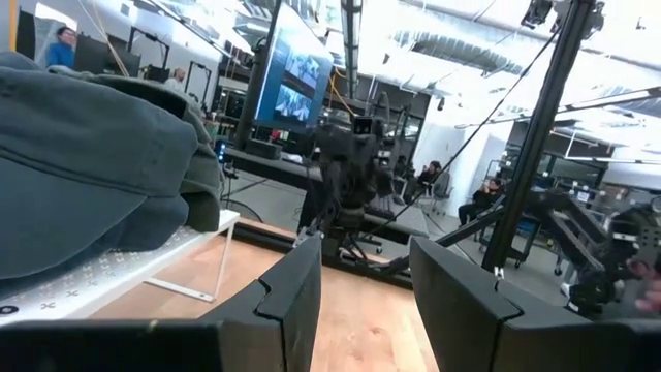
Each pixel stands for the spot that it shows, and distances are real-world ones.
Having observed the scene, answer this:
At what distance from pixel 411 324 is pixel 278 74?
0.975 meters

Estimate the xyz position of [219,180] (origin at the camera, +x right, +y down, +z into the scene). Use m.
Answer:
(-0.123, -0.010, 0.363)

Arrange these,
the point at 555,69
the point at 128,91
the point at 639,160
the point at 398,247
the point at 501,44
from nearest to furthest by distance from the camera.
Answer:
the point at 128,91 → the point at 555,69 → the point at 398,247 → the point at 501,44 → the point at 639,160

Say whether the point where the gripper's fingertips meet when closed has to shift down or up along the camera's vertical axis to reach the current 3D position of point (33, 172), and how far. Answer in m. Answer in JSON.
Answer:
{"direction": "up", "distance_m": 0.030}

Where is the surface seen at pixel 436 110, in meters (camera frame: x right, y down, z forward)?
(1.748, -1.346, 5.652)

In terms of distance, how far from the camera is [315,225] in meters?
0.914

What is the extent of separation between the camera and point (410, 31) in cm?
455.7

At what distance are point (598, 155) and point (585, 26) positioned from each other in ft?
19.246

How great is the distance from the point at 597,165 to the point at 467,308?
6.651m

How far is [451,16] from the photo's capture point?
4271 millimetres

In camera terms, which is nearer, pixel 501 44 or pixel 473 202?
pixel 501 44

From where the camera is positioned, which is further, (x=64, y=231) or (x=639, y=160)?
(x=639, y=160)

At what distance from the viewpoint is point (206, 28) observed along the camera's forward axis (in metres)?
5.096

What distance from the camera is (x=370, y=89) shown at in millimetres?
5464

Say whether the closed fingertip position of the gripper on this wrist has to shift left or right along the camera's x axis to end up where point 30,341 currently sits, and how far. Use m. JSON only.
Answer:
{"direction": "left", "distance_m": 0.043}

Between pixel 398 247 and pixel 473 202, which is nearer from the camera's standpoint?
pixel 398 247

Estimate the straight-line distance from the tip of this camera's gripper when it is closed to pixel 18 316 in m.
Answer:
0.189

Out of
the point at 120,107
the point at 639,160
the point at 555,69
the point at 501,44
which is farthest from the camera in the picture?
the point at 639,160

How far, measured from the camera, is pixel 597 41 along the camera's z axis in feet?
12.385

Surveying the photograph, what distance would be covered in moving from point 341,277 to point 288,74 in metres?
0.896

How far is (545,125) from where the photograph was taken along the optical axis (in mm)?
690

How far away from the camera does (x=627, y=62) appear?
13.008 feet

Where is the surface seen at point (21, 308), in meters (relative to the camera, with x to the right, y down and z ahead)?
(-0.166, 0.063, 0.177)

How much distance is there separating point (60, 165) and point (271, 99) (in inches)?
42.16

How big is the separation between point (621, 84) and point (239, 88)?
5.354 meters

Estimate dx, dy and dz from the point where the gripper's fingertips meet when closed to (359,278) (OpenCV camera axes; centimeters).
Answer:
(4.9, 17.7, 62.8)

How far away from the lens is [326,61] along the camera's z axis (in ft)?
5.509
